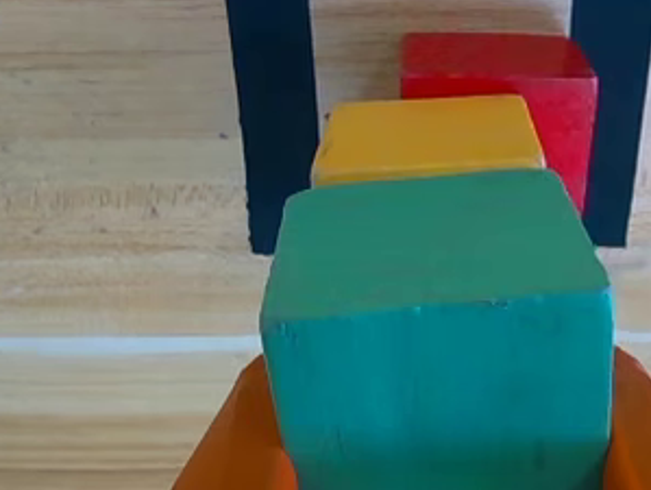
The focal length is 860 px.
Prompt: Compute the norm of the vector from the small matte teal-green cube at pixel 440,362 to the point at 149,234.
Response: Approximately 15.2 cm.

Prompt: Tell me the distance from the viewpoint to the small matte teal-green cube at pixel 440,362.
Response: Approximately 10.4 cm.

Prompt: If I drew a straight line from the point at 358,166 to the point at 308,425, how long would it be?
Response: Approximately 4.9 cm.

Prompt: Give the depth of the point at 308,425 relative to the camera.
Response: Approximately 10.8 cm.

Prompt: What's the depth to the point at 440,133?
Response: Approximately 14.9 cm.

Prompt: What distance separates the point at 149,234 from the camera?
Response: Approximately 24.1 cm.

